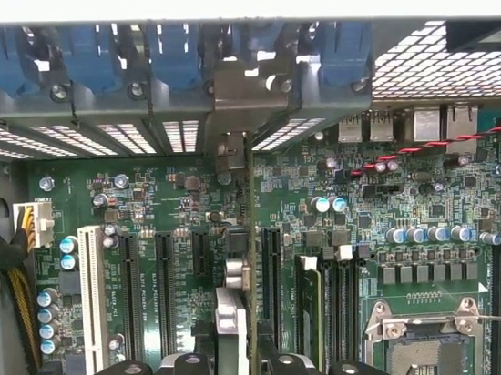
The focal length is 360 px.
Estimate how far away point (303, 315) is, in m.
0.208
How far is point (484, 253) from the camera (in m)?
0.221
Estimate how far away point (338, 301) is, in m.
0.215
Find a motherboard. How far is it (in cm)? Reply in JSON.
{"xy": [374, 269], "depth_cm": 21.7}
